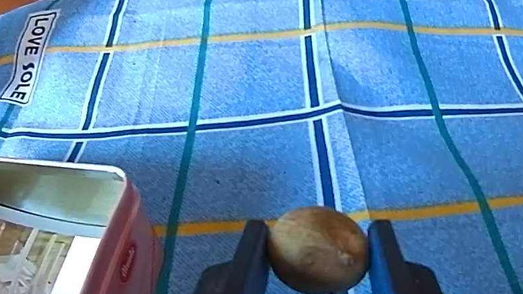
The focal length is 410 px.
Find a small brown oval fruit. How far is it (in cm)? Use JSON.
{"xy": [319, 260], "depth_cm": 10.4}
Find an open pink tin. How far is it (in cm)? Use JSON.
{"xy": [25, 170], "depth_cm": 15.5}
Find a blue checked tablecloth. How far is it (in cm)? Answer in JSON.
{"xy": [395, 87], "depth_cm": 26.2}
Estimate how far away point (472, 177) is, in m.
0.210
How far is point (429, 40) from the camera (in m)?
0.296
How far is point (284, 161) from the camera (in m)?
0.223
